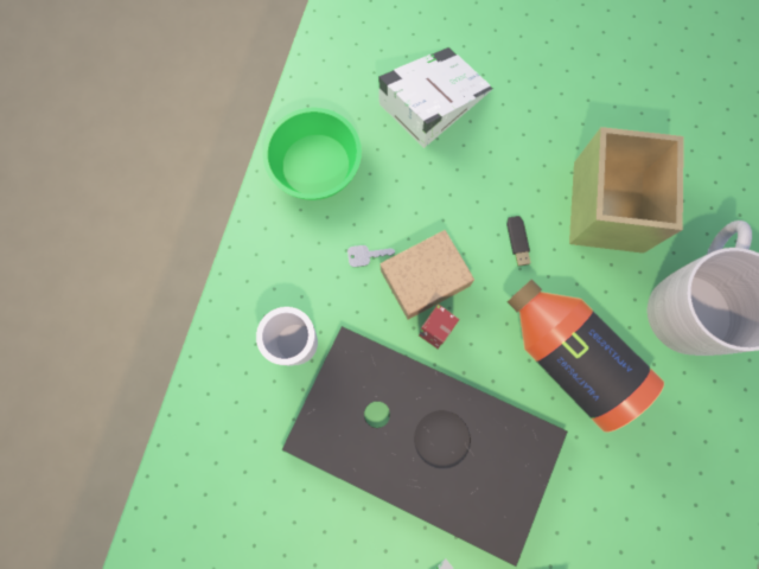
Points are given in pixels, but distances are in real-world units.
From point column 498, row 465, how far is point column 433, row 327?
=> 13 cm
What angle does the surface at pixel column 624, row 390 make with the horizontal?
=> 11 degrees
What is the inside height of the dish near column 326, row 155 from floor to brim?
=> 3 cm
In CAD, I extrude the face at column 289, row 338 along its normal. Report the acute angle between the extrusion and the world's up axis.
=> 0 degrees
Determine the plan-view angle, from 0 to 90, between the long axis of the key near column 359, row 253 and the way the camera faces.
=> 87 degrees
